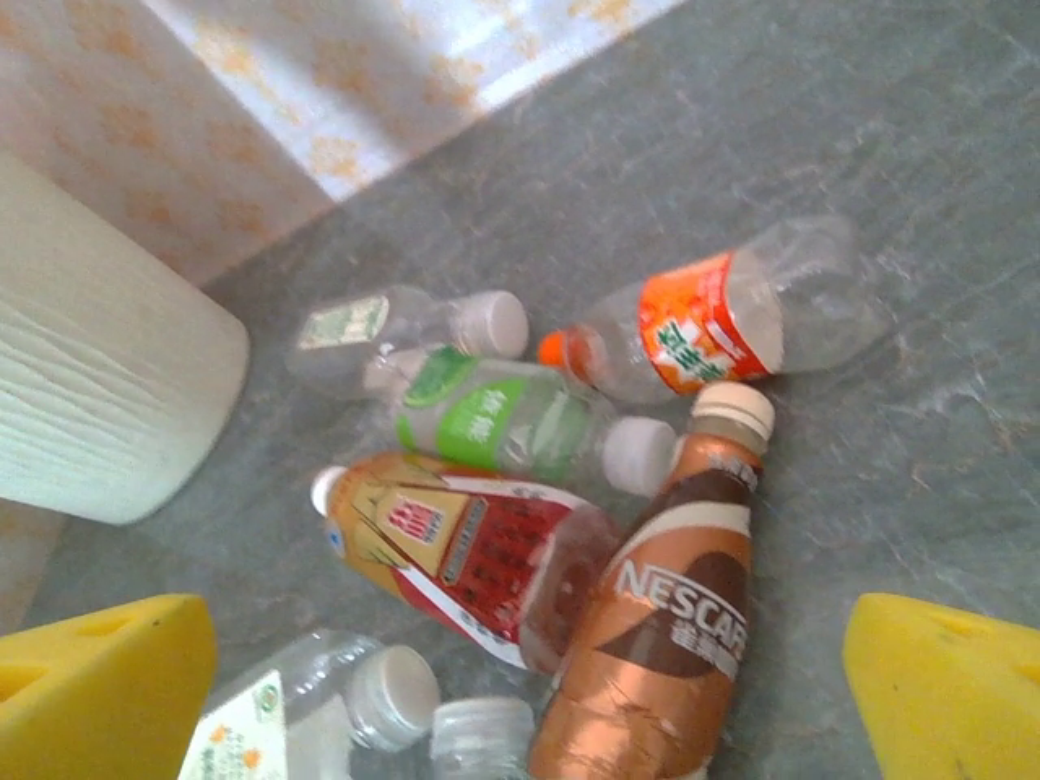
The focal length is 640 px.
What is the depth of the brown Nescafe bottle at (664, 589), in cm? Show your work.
True size ≈ 4.9 cm
Edge pixels: (606, 570), (747, 617)
Size in pixels = √((747 − 606)² + (617 − 570)²) = 149 px
Depth = focal length × true size ÷ size in pixels = 640 × 4.9 ÷ 149 = 21.0 cm
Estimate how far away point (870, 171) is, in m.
0.310
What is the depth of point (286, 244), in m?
0.656
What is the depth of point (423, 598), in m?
0.260
